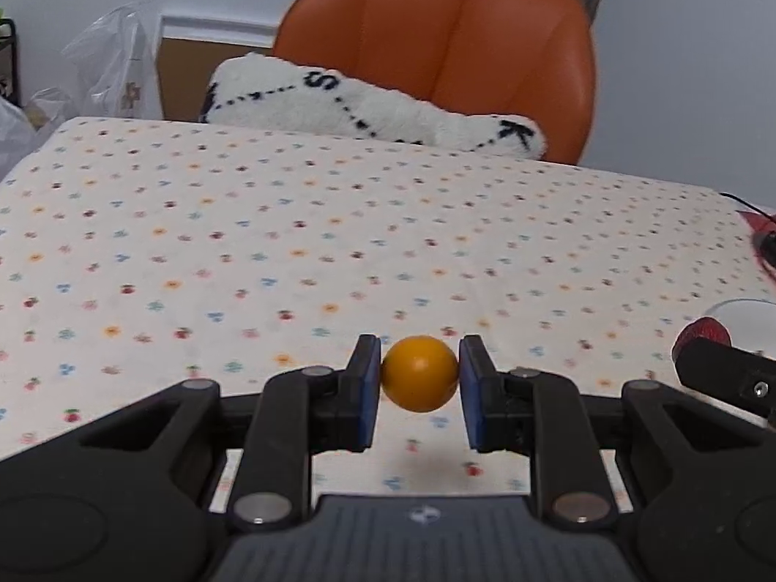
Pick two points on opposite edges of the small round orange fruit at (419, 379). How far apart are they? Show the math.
True span ≈ 2.1 cm
Edges: (419, 336), (419, 413)
Span in pixels = 413 − 336 = 77 px
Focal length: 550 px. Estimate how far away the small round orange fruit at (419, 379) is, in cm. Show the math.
Depth = focal length × true span / span in pixels = 550 × 2.1 / 77 = 15.0 cm
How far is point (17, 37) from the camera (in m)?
1.31
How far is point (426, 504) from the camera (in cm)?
6.1
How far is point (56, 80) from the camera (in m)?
1.44
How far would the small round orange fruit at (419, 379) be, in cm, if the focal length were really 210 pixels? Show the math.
Depth = focal length × true span / span in pixels = 210 × 2.1 / 77 = 5.7 cm
